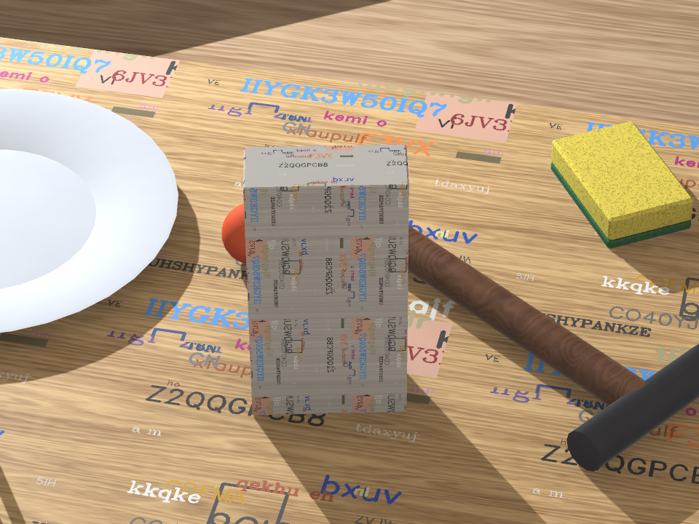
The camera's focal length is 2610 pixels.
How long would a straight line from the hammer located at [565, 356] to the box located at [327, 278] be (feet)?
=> About 0.6 feet
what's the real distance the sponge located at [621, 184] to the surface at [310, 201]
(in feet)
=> About 1.0 feet
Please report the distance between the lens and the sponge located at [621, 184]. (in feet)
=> About 5.5 feet
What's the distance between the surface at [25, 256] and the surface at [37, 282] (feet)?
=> About 0.1 feet
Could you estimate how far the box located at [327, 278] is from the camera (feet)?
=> About 4.9 feet
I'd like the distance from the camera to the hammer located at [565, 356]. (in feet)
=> About 5.1 feet
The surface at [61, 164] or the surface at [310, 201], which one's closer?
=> The surface at [310, 201]
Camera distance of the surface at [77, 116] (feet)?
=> About 5.8 feet
